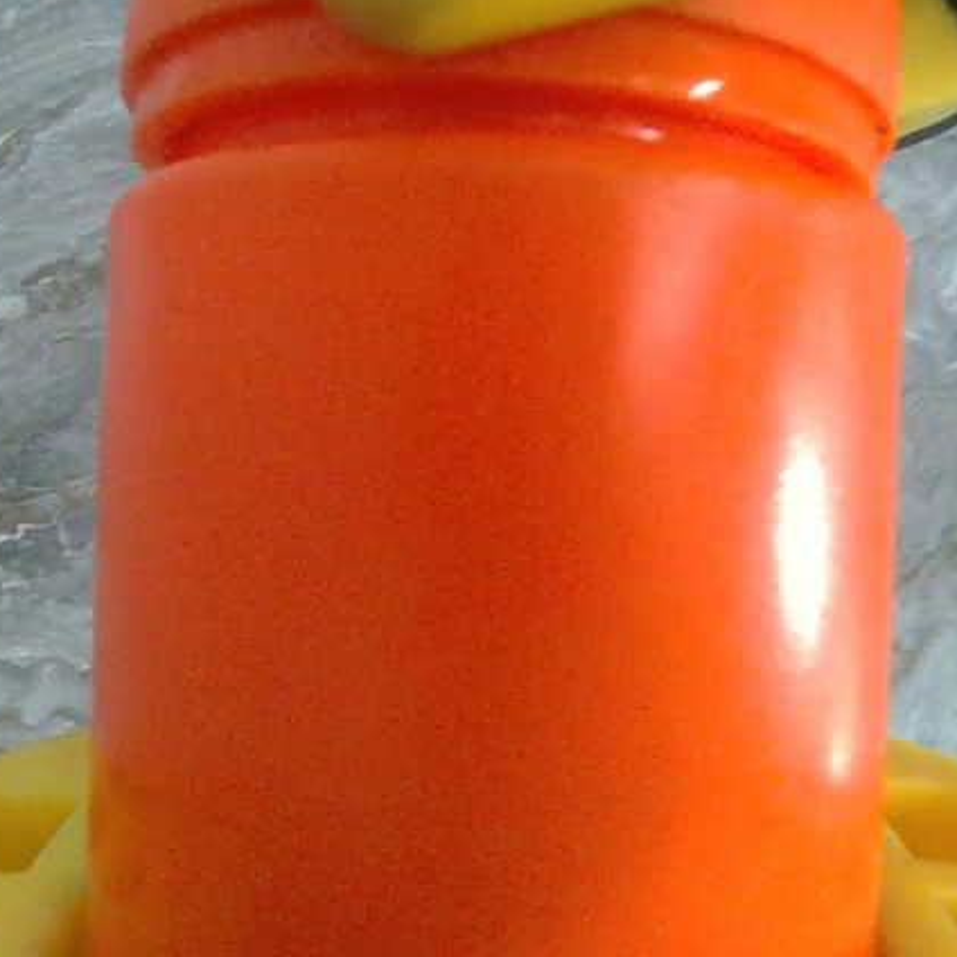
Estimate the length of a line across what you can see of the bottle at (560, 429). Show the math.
Real size ≈ 5.0 cm
Endpoints: (105, 413), (897, 441)
Size in pixels = √((897 - 105)² + (441 - 413)²) = 792 px
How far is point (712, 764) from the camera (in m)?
0.048
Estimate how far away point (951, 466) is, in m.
0.323
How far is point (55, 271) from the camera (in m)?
0.332
